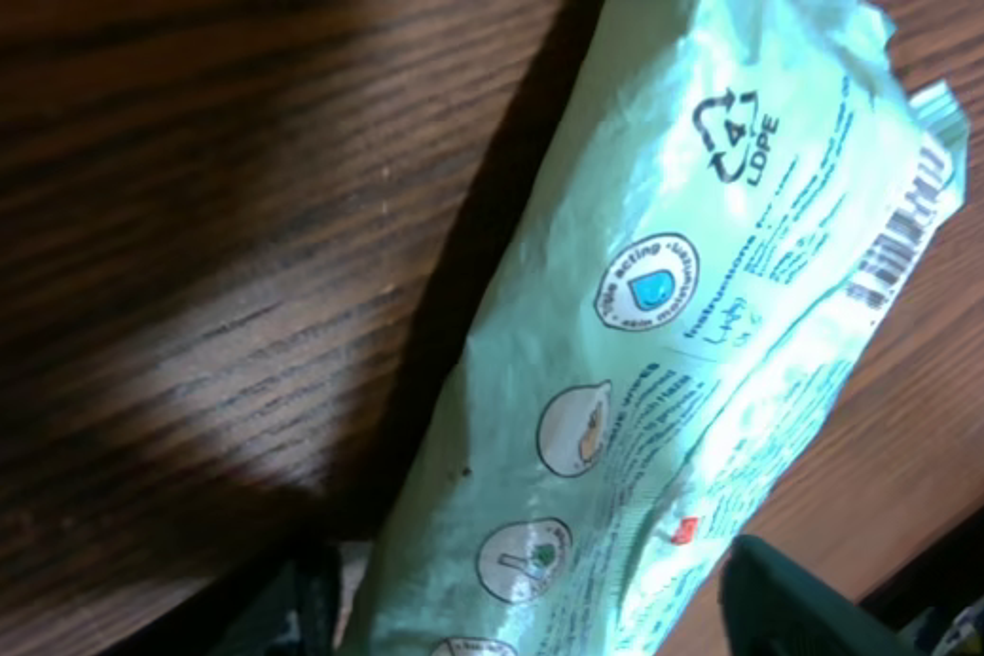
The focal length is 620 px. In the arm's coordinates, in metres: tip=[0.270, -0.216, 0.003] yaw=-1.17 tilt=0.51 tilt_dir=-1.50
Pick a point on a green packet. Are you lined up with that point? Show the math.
Green packet: pixel (753, 177)
Where the gripper would land: (514, 560)
Offset right in the picture ~ 0.022 m
Offset up in the picture ~ 0.060 m
Picture right, in the arm's axes = (cos(yaw), sin(yaw)) = (cos(-1.17), sin(-1.17)) = (0.390, -0.921)
Picture up, in the arm's axes = (-sin(yaw), cos(yaw)) = (0.921, 0.390)
Move = offset right * picture right + offset up * picture up = 0.022 * (0.390, -0.921) + 0.060 * (0.921, 0.390) = (0.064, 0.003) m
New position = tip + move = (0.270, -0.216) + (0.064, 0.003) = (0.334, -0.213) m
Length of the move = sqrt(0.064**2 + 0.003**2) = 0.064 m
Lined up (within 0.02 m)? 0.064 >= 0.02, so no
